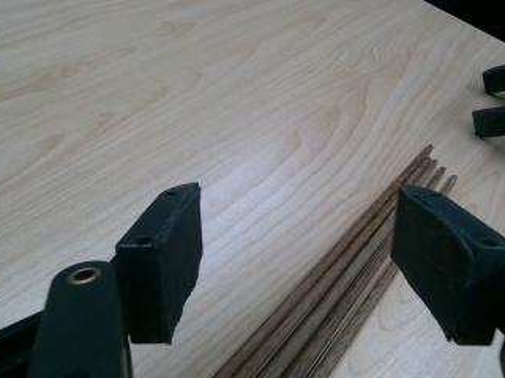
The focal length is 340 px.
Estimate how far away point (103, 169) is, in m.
0.212
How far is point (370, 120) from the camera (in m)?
0.280
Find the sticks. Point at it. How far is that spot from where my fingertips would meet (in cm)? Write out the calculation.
Where the fingertips would meet: at (294, 208), depth ≈ 11.2 cm
Sticks: at (340, 266), depth ≈ 19.4 cm
Forward = object depth − fingertip depth = 19.4 − 11.2 = 8.2 cm
Right of the fingertips ≈ 3.4 cm
Down from the fingertips ≈ 3.8 cm
Distance = √(forward² + right² + down²) = √(8.2² + 3.4² + 3.8²) = 9.7 cm
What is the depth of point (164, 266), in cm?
7.1
